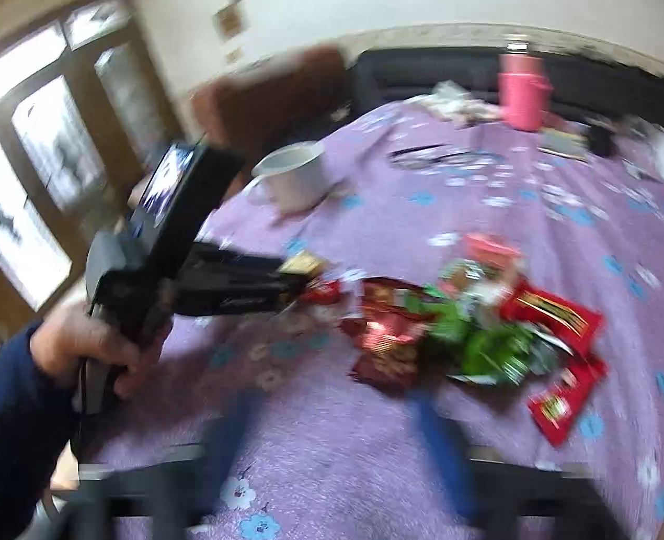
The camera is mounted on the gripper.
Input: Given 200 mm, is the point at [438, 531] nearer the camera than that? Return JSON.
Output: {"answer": true}
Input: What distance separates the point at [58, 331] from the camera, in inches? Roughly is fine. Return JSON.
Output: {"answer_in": 6}
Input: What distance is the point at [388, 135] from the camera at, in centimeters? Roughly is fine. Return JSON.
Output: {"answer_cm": 55}
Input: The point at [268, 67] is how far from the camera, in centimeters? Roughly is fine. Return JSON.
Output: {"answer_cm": 132}
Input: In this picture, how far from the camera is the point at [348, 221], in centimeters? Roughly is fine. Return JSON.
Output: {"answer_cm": 36}
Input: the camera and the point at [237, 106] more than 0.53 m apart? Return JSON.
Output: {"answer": true}
